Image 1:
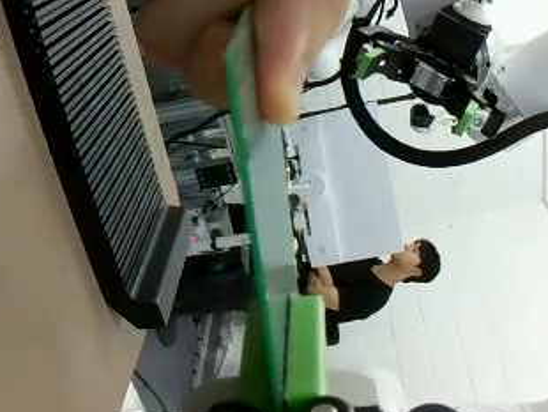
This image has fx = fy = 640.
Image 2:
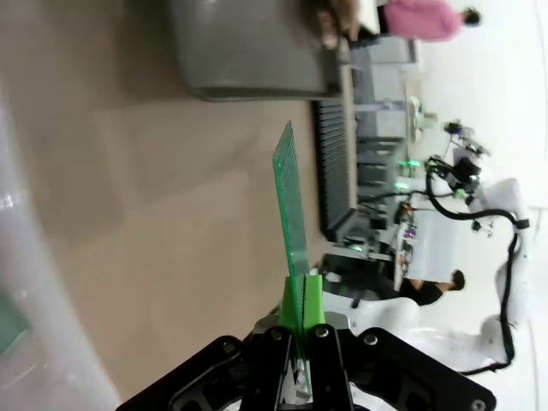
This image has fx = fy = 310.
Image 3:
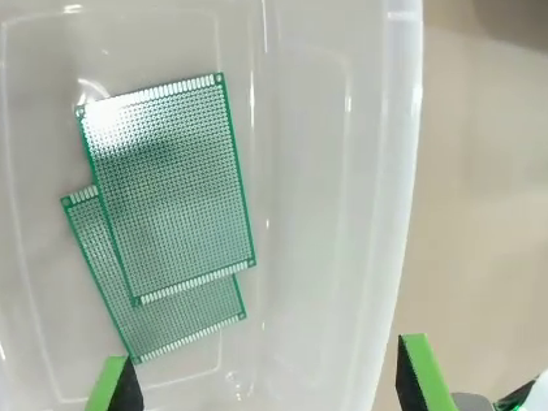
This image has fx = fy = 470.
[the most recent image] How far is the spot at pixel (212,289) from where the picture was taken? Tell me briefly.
Maybe 29.0 cm.
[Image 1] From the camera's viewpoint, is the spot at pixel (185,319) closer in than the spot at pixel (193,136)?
No.
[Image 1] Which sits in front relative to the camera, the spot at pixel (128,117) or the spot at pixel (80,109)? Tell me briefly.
The spot at pixel (80,109), by the look of it.
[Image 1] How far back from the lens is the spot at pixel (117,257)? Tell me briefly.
Approximately 55.7 cm.
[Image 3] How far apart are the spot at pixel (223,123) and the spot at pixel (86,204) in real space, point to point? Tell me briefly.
Close to 8.7 cm.
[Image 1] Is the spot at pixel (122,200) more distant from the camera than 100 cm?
No.
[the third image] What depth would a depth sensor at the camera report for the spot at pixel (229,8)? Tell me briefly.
Somewhere near 24.1 cm.
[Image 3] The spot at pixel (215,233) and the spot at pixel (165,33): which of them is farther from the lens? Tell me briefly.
Probably the spot at pixel (215,233).
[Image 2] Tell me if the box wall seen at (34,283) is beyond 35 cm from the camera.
No.
